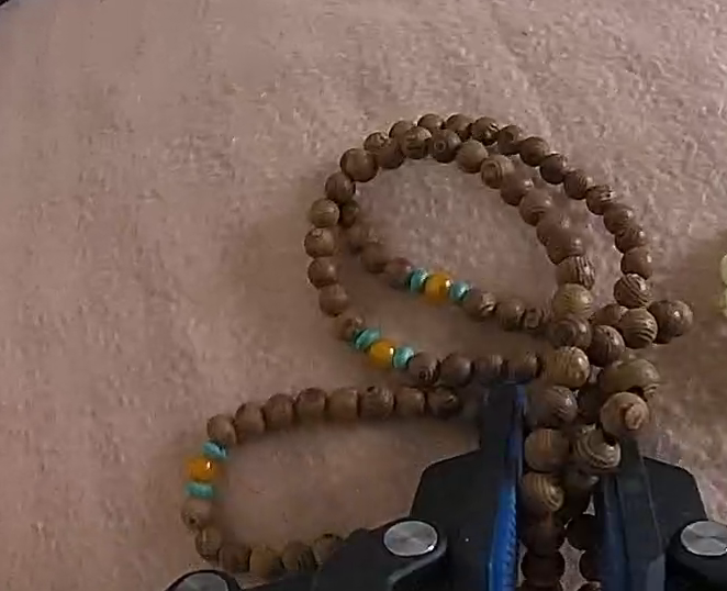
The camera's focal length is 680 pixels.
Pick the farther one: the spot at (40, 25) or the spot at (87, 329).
The spot at (40, 25).

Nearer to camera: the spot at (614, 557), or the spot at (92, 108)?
The spot at (614, 557).

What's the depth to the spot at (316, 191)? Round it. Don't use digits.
Sixteen centimetres.

